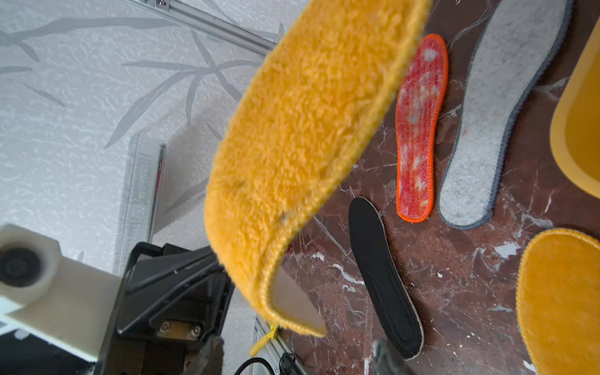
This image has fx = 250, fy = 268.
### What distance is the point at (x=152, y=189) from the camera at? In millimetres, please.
About 569 mm from the camera.

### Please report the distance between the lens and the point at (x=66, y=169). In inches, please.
22.5 in from the camera.

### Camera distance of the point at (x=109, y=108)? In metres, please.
0.604 m, roughly.

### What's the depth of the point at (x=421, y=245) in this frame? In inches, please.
About 13.4 in from the camera.

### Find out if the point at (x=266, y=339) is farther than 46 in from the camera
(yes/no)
no

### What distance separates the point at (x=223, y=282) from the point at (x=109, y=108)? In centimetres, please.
Roughly 64.7 cm.

